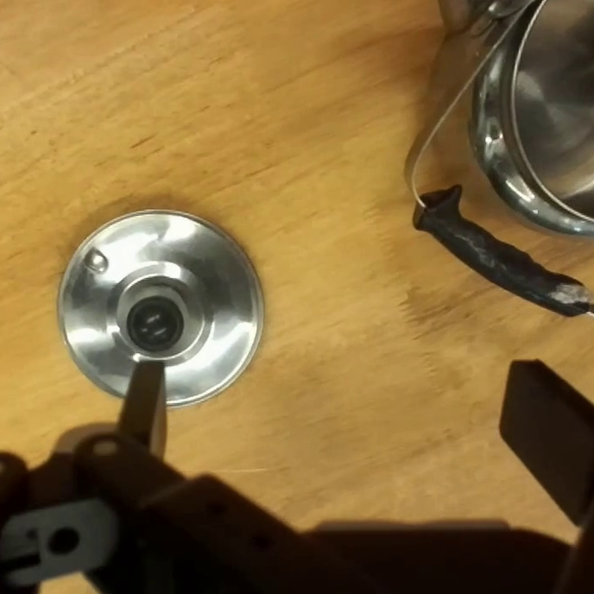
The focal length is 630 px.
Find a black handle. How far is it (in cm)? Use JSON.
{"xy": [495, 257], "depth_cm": 23.5}
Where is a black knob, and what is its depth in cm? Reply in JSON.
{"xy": [153, 326], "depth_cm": 27.8}
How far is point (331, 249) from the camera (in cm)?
29.8
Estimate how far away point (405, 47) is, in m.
0.276
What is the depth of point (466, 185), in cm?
29.2
